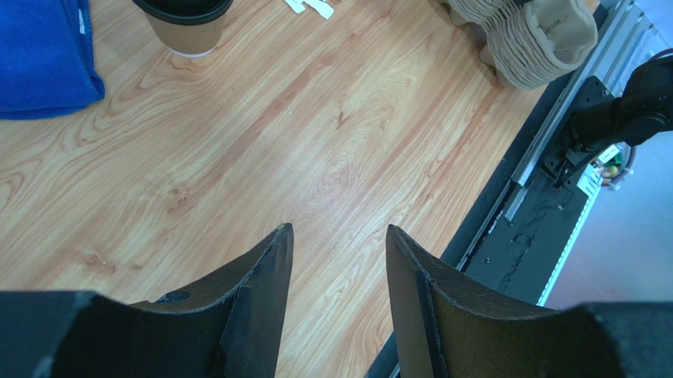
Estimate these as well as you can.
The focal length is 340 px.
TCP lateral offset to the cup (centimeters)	12.6 left
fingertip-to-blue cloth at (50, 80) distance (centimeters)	30.1
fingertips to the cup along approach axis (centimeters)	19.8
